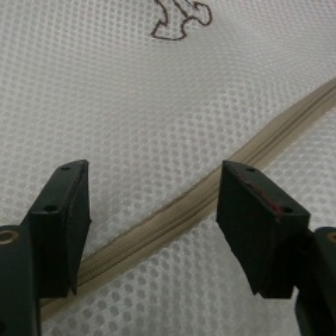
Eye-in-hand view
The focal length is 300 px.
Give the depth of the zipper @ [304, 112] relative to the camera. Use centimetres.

Approximately 17.3 cm.

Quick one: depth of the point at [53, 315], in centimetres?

The depth is 8.8 cm.

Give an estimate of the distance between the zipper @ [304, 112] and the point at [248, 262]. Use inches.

Looks like 4.5 in.

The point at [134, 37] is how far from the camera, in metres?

It's about 0.176 m away.

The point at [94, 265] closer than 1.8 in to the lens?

no

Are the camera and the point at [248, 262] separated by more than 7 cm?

yes

